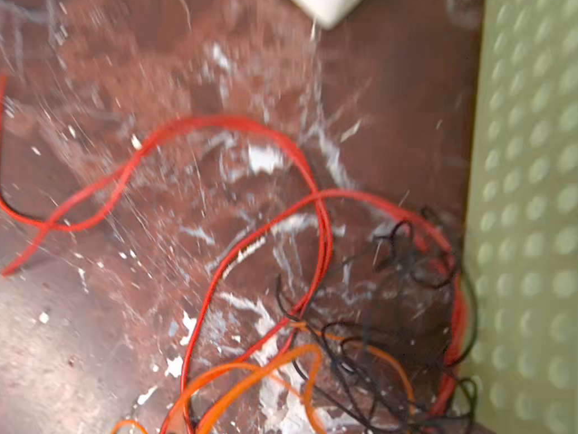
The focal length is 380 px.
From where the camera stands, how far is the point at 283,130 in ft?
0.775

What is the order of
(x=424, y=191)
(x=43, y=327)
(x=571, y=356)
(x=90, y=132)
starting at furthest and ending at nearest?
1. (x=424, y=191)
2. (x=90, y=132)
3. (x=43, y=327)
4. (x=571, y=356)

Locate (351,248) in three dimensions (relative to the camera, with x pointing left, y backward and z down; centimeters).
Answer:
(-3.2, -23.2, 1.7)

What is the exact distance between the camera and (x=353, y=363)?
0.222 metres

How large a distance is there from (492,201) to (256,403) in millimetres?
152

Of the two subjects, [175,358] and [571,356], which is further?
[175,358]

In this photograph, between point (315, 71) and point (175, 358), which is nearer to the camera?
point (175, 358)

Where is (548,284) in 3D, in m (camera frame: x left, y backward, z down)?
(-0.092, -0.174, 0.024)

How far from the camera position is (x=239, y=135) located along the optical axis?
0.231m

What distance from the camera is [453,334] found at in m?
0.230

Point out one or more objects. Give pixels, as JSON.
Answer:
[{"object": "red strand", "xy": [120, 189]}, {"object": "orange cable", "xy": [247, 382]}]

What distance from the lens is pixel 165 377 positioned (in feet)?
0.660

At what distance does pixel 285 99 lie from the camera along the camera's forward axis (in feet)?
0.786

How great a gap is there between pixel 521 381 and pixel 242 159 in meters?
0.157

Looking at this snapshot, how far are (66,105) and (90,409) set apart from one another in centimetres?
17.5

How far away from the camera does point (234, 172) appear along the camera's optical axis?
8.93 inches

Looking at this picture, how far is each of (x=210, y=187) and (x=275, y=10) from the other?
0.369ft

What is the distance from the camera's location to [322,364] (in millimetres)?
219
